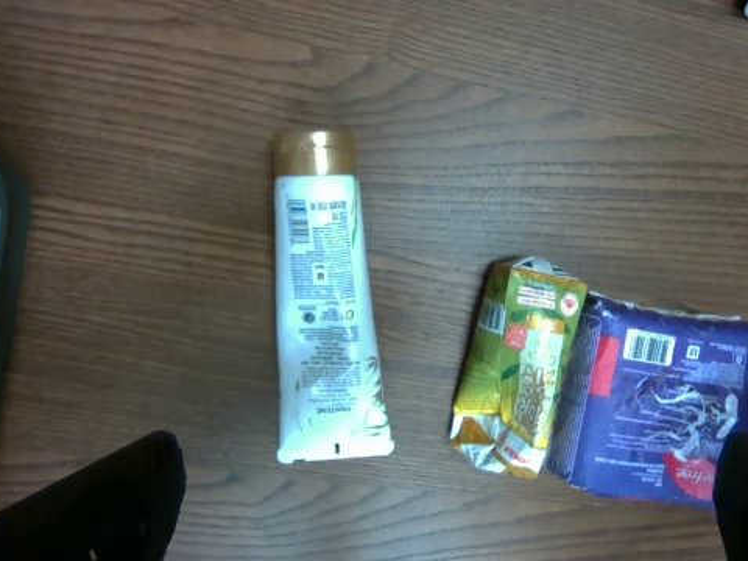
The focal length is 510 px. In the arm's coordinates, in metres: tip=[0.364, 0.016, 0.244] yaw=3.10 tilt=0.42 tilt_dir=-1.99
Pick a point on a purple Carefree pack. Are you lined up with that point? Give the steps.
Purple Carefree pack: at (667, 366)
Going straight down, the gripper lands at: (377, 305)
Error right in the picture ~ 0.178 m
Error up in the picture ~ -0.033 m
Picture right, in the arm's axes = (cos(yaw), sin(yaw)) = (cos(3.10), sin(3.10)) = (-0.999, 0.042)
Picture up, in the arm's axes = (-sin(yaw), cos(yaw)) = (-0.042, -0.999)
Move = error right * picture right + error up * picture up = 0.178 * (-0.999, 0.042) + (-0.033) * (-0.042, -0.999) = (-0.176, 0.040) m
New position = tip + move = (0.364, 0.016) + (-0.176, 0.040) = (0.188, 0.056) m
Distance to move = sqrt((-0.176)**2 + 0.040**2) = 0.180 m
Lined up (within 0.02 m)? 0.180 >= 0.02, so no
